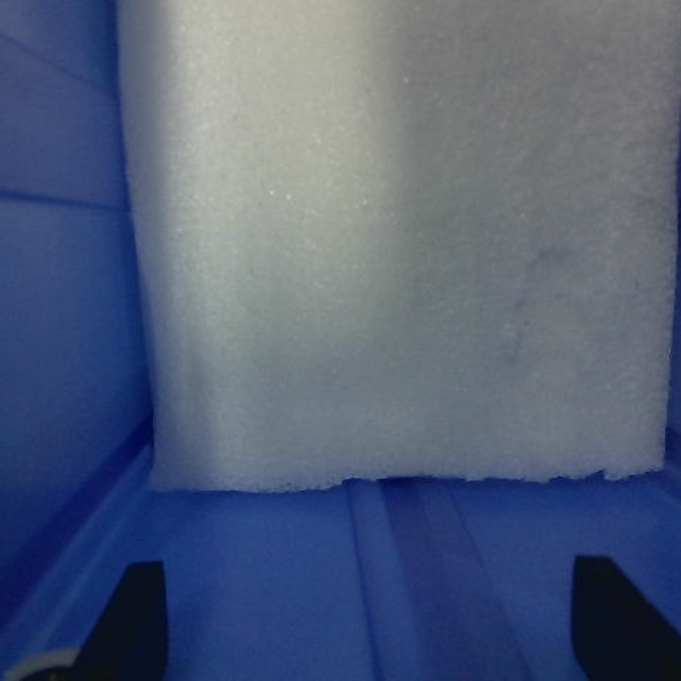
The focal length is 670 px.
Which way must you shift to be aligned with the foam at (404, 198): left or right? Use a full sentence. To grasp the foam at (404, 198), the jaws have to slide right.
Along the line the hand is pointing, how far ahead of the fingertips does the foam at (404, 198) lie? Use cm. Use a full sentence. In the gripper's forward direction, the gap from the tips to the foam at (404, 198) measures 5 cm.
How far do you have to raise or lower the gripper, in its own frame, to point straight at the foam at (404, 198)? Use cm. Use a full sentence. The up/down offset of the foam at (404, 198) from the tool axis, in the end effector's frame, is 9 cm up.
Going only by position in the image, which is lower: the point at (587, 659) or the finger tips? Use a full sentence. In the image, the point at (587, 659) appears lower than the finger tips.
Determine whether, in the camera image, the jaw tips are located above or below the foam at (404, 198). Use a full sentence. The jaw tips appear below the foam at (404, 198) in the camera image.
